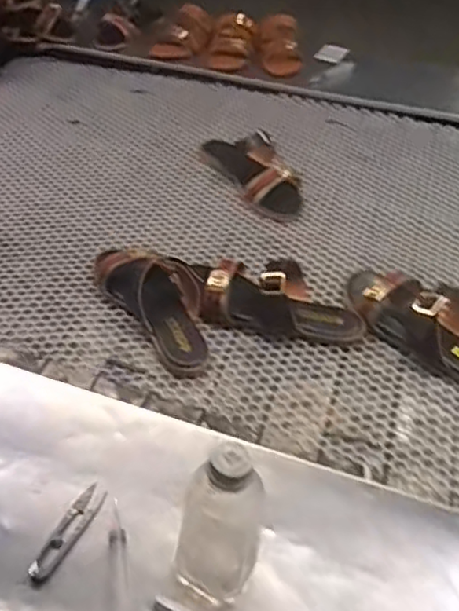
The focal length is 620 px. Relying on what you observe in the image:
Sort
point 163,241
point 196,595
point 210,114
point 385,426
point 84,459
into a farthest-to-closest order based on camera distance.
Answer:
point 210,114 → point 163,241 → point 385,426 → point 84,459 → point 196,595

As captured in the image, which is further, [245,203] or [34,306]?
[245,203]

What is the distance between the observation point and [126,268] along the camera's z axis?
0.801 metres

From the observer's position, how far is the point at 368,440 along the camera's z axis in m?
0.698

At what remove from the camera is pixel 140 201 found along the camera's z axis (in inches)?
39.08

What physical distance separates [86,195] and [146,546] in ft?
2.049

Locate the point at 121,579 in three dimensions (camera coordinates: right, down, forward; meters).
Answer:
(-0.093, 0.235, 0.525)

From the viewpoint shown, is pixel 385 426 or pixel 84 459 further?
pixel 385 426

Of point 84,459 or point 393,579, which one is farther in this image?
point 84,459

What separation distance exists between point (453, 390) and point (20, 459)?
49.6cm

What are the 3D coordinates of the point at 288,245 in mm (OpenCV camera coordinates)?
(84, -89, 937)

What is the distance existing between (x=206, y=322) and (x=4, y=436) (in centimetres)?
28.5

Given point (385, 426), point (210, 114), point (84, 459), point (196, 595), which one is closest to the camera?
point (196, 595)

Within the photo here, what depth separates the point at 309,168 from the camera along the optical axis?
1.062m

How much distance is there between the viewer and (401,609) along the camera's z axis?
1.761 ft

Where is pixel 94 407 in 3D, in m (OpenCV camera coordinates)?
(-0.146, 0.110, 0.656)

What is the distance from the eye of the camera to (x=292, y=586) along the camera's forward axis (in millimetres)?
544

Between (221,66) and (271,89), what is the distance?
4.97 inches

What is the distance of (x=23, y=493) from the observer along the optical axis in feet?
1.878

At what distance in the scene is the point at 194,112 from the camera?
4.284 ft

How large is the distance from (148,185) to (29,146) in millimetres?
258

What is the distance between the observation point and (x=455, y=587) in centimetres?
55.2

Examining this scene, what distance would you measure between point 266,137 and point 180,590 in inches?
27.47
